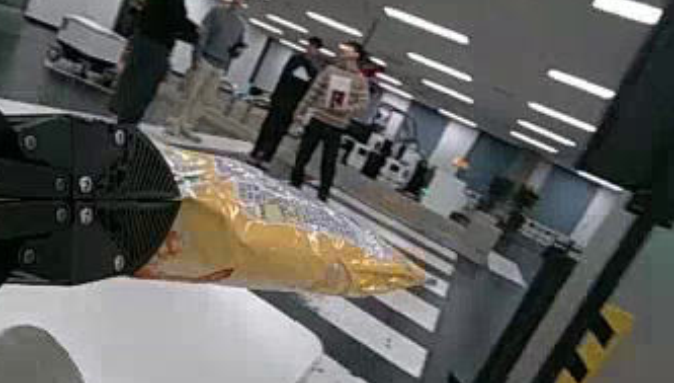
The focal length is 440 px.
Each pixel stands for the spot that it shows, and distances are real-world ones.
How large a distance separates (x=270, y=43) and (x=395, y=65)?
148.00 inches

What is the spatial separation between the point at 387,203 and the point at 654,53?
19.639ft

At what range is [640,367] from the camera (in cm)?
180.9

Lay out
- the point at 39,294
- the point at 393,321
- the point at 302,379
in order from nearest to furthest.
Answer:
the point at 39,294 → the point at 302,379 → the point at 393,321

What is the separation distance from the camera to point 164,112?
5.909 metres

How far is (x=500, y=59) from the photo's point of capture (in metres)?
6.281

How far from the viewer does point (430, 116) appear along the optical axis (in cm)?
1103.1

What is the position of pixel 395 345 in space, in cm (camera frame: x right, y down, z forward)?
(32.7, 86.8, 248.8)

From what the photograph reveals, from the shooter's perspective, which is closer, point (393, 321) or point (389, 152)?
point (393, 321)

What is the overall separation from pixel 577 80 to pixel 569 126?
3021 mm

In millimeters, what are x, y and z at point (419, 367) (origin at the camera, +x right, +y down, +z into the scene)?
(443, 950, 2381)

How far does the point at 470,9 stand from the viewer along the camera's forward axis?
5019mm

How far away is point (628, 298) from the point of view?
1.847 m

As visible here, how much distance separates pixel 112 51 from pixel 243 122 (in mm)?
2405

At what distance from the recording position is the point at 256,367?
43.6cm

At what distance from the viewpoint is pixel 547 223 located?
10.833 meters

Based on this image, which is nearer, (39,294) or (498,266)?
(39,294)

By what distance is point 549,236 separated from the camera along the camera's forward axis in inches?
420.94

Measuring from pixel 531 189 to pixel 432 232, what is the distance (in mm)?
5327

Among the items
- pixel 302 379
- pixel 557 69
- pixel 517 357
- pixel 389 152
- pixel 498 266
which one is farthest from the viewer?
pixel 389 152

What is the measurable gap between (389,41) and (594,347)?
7438 millimetres

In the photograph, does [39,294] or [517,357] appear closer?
[39,294]

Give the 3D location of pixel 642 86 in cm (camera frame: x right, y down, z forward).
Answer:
(83.3, -28.8, 124.9)
